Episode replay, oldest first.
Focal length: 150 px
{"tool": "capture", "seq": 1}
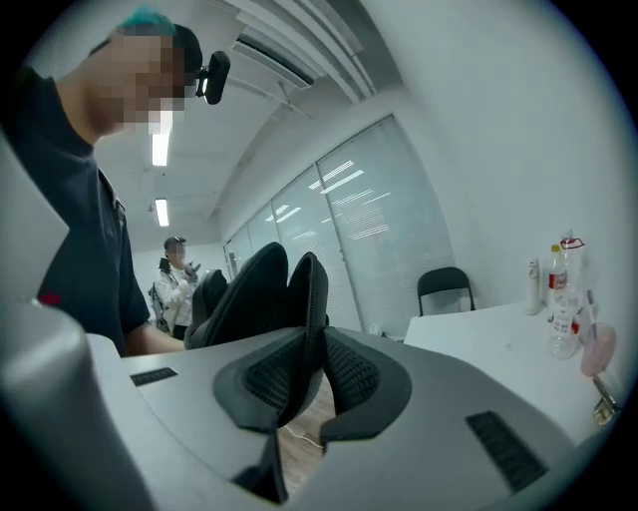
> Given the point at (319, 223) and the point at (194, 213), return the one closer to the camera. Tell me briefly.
Closer: the point at (319, 223)
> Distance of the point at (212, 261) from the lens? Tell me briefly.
4.29 m or so.
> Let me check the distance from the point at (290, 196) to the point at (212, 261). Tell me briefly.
3.77 m
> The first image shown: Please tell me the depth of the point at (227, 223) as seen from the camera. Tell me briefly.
3.86 m, roughly.
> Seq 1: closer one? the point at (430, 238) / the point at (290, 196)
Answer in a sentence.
The point at (430, 238) is in front.
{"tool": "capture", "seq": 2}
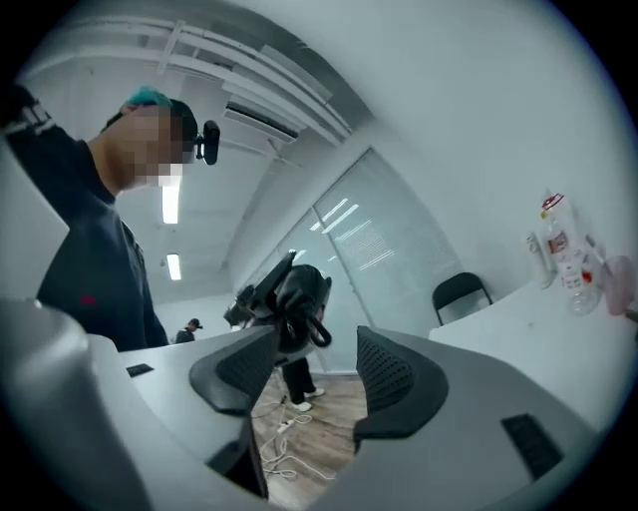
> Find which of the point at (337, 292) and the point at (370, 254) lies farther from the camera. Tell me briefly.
Probably the point at (337, 292).
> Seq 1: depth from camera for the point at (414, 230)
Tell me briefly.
Around 1.27 m.
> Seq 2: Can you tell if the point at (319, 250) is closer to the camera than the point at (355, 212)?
no
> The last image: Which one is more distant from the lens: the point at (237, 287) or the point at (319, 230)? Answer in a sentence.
The more distant is the point at (237, 287).
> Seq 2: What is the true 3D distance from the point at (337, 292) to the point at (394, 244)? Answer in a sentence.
The distance is about 0.96 m.
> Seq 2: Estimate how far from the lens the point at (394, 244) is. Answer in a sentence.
The depth is 1.45 m.
